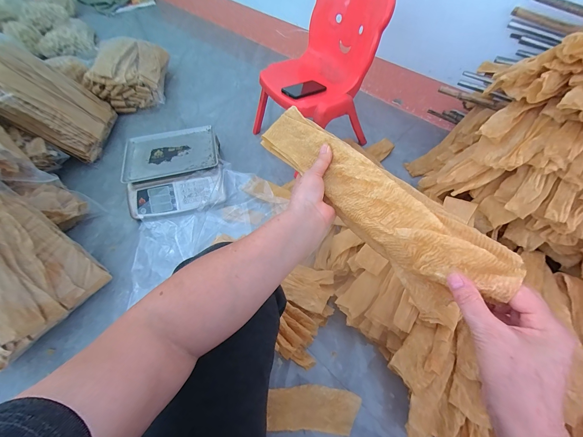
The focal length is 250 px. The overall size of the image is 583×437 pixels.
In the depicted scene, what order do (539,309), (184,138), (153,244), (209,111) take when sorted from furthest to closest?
(209,111)
(184,138)
(153,244)
(539,309)

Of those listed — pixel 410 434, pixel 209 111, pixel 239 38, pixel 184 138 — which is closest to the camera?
pixel 410 434

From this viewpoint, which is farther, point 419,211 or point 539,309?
point 419,211

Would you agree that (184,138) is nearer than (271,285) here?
No

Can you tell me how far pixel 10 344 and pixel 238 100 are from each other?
1.241 meters

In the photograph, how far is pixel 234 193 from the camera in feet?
2.971

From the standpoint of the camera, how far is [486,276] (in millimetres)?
248

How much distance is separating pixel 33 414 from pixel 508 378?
33.3cm

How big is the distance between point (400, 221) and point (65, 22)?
2310 mm

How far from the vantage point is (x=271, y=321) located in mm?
366

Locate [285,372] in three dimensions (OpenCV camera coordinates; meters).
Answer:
(-0.017, 0.401, 0.654)

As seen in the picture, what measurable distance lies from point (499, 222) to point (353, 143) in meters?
0.590

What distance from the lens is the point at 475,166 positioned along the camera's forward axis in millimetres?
674

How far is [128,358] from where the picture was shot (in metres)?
0.211

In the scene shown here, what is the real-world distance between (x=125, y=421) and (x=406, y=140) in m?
1.244

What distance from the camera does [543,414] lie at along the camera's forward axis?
182 millimetres

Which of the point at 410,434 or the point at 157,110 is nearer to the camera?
the point at 410,434

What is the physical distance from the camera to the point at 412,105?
48.04 inches

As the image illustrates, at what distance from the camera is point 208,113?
1.228 metres

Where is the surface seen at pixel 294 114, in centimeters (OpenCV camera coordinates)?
(0.5, -17.3, 41.5)

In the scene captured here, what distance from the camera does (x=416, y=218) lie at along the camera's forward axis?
0.283 meters

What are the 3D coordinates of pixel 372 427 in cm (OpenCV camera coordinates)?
(19.4, 49.8, 59.6)

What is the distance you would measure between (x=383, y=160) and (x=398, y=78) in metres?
0.458
